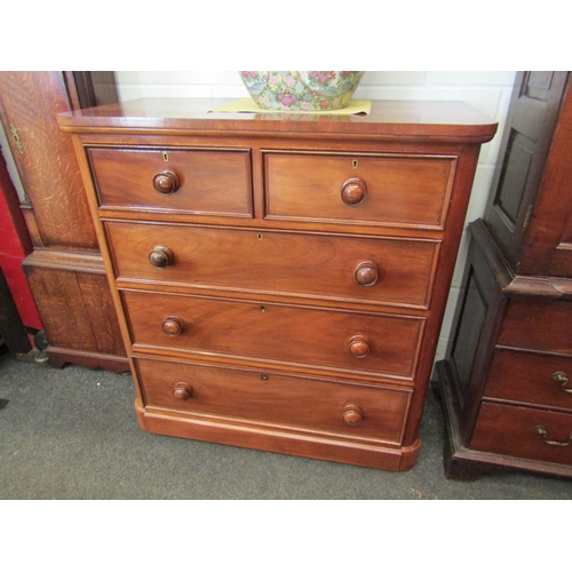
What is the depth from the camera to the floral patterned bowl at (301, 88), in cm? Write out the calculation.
Edge pixels: (239, 75), (362, 75)
True size parallel to the image plane ≈ 28.7 cm
Size in the image = 362 - 239 = 123 px
Focal length ≈ 400 px
Depth = focal length · true size / size in the image = 400 · 28.7 / 123 = 93.3 cm
